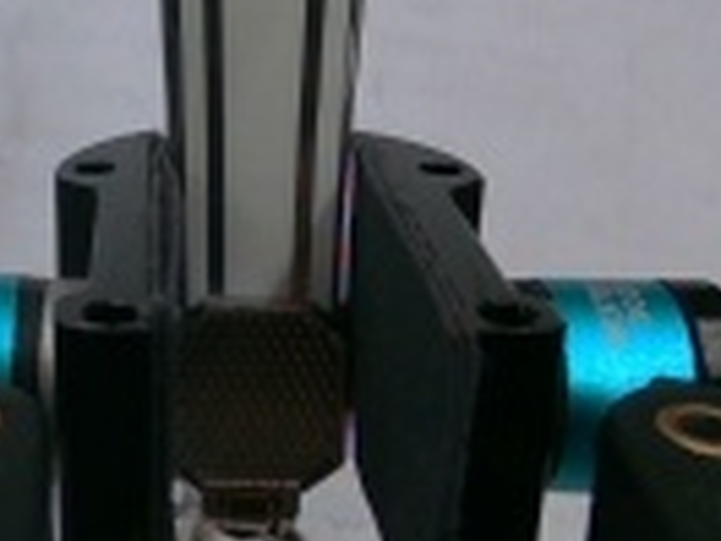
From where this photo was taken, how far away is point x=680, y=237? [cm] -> 23.9 cm
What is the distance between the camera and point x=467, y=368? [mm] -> 74 mm
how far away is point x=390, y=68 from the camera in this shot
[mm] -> 239 mm
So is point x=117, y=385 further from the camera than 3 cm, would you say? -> yep
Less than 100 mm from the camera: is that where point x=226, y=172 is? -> yep
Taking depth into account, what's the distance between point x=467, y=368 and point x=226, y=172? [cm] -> 2.3 cm
